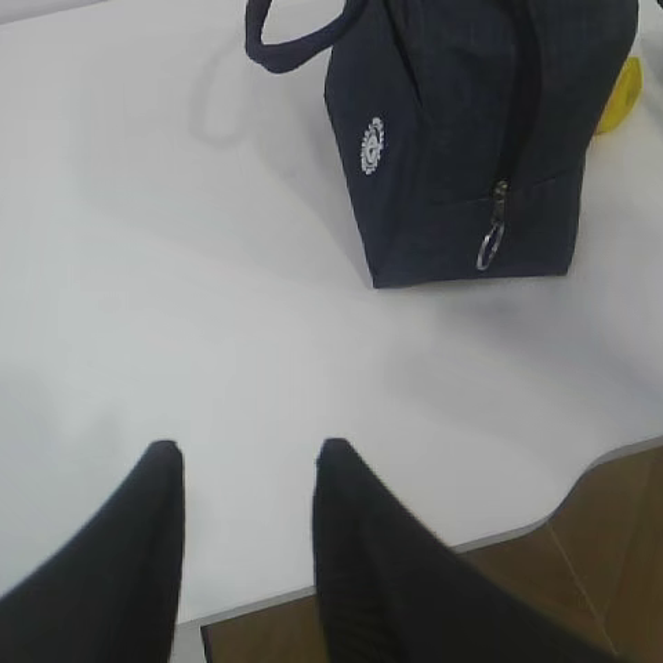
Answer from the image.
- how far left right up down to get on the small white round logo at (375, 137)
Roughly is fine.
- right: 8 centimeters; up: 2 centimeters
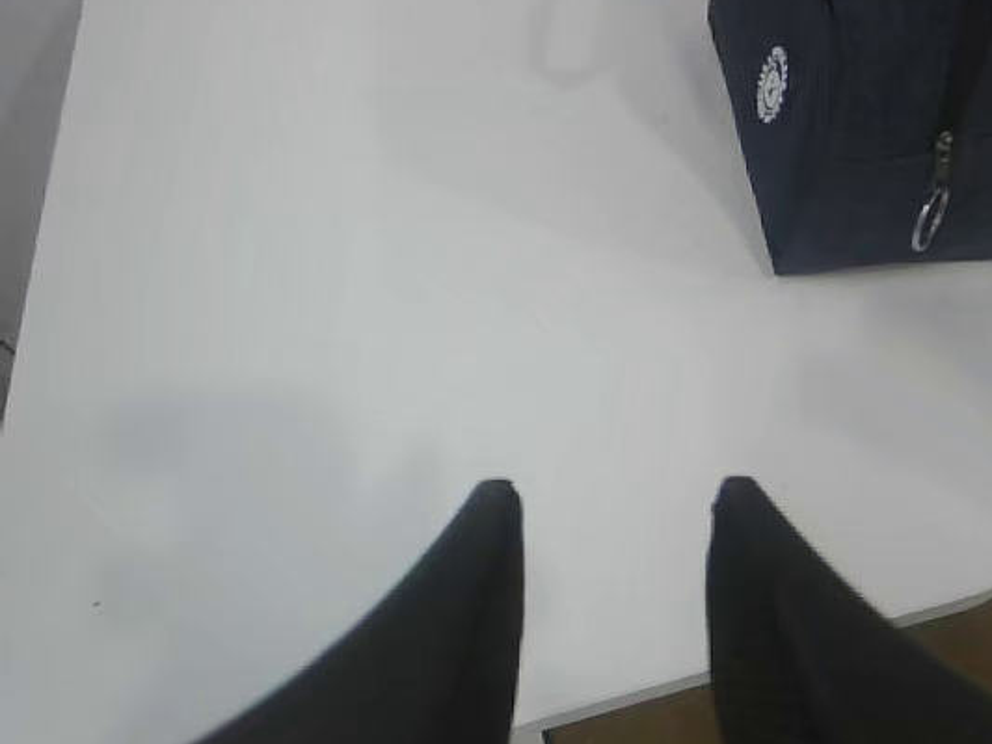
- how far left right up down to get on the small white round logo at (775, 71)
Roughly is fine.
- right: 8 centimeters; up: 2 centimeters
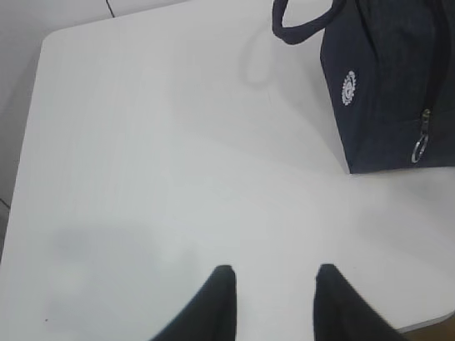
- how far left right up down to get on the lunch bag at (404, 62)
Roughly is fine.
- right: 11 centimeters; up: 5 centimeters
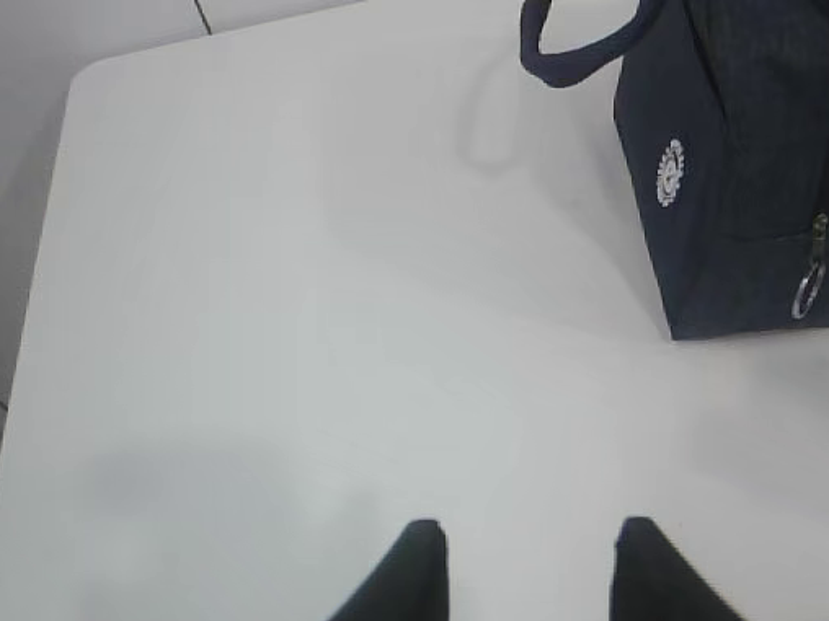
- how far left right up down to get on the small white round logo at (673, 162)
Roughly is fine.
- right: 8 centimeters; up: 2 centimeters
